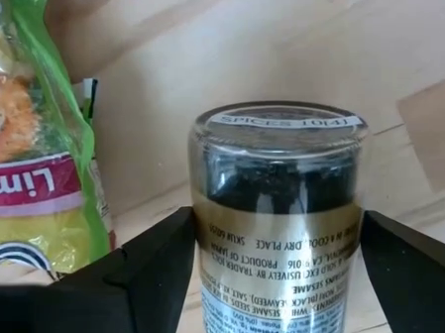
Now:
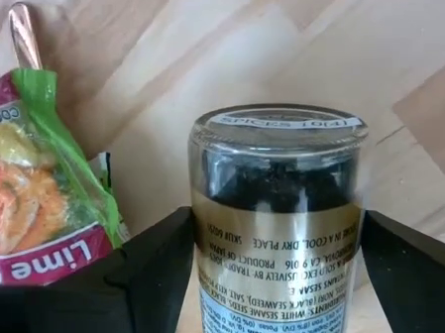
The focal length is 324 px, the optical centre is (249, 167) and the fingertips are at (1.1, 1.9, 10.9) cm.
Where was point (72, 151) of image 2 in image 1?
[56, 68]
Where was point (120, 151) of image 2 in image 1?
[108, 83]
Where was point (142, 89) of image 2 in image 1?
[144, 20]
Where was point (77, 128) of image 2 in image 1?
[64, 46]
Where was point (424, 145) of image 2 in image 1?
[416, 147]
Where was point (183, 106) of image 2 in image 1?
[184, 52]
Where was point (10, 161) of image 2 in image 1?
out of view
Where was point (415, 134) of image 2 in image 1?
[411, 134]
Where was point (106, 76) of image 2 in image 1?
out of view
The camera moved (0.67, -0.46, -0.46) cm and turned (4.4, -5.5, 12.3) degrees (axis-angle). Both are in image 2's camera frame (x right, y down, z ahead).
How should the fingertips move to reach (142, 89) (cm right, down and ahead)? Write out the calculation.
Same point in image 1: (144, 20)
Lens distortion: small
Corrected for the turn = (144, 20) rotated by (-4.4, 5.5, -12.3) degrees = (155, 73)
Disparity in y = 73 - 89 = -16 px
Pixels from centre = 73 - 167 = -94 px
Depth = (focal length · move down - pixels from centre · move ahead) / disparity = (324 · (-0.46) - (-94) · (-0.46)) / (-16) = (-149.04 - 43.24) / (-16) = -192.28 / (-16) = 12.0 cm
Right of the camera = (x - centre x) · depth / focal length = (142 - 249) · 12.0 / 324 = -4.0 cm
Down from the camera = (y - centre y) · depth / focal length = (89 - 167) · 12.0 / 324 = -2.9 cm
From the fingertips = (right, down, depth) - fingertips = (-4.0, -2.9, 12.0) - (1.1, 1.9, 10.9) = (-5.1, -4.8, 1.1) cm
Is that point where the fingertips would close? no
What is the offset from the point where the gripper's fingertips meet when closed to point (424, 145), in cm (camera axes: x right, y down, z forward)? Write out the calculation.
Same point in image 1: (416, 147)
Lens distortion: small
Corrected for the turn = (416, 147) rotated by (-4.4, 5.5, -12.3) degrees = (450, 131)
Disparity in x = 450 - 424 = 26 px
Pixels from centre = 450 - 249 = 201 px
Depth = (focal length · move right - pixels from centre · move ahead) / disparity = (324 · 0.67 - 201 · (-0.46)) / 26 = (217.08 - (-92.46)) / 26 = 309.54 / 26 = 11.9 cm
Right of the camera = (x - centre x) · depth / focal length = (424 - 249) · 11.9 / 324 = 6.4 cm
Down from the camera = (y - centre y) · depth / focal length = (145 - 167) · 11.9 / 324 = -0.8 cm
From the fingertips = (right, down, depth) - fingertips = (6.4, -0.8, 11.9) - (1.1, 1.9, 10.9) = (5.3, -2.7, 1.0) cm
Is that point where the fingertips would close? no
